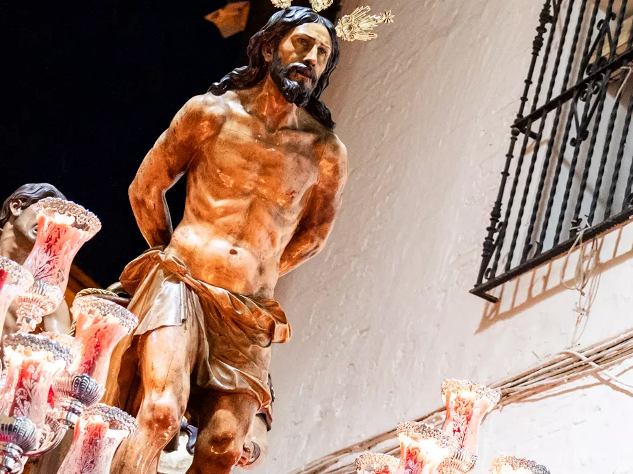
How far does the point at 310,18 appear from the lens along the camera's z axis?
556 cm

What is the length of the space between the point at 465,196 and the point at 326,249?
1.51 m

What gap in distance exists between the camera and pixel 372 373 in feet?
28.4

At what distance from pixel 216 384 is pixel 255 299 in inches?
12.4

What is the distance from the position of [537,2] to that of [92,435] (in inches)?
194

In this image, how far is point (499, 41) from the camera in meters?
8.98

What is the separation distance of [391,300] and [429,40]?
1.78 m

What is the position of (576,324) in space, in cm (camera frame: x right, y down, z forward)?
(101, 34, 696)

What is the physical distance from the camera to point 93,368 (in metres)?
4.50

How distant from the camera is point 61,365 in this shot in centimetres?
431

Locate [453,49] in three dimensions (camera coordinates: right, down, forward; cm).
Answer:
(72, -98, 951)

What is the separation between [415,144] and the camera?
30.9 feet

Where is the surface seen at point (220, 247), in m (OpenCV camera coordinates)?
(-0.28, 0.03, 5.33)

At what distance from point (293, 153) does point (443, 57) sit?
4242 millimetres

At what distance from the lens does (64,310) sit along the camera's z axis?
19.5ft

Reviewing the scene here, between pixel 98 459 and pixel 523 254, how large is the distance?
11.7ft

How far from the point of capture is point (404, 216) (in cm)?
913

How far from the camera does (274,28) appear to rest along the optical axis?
5.59m
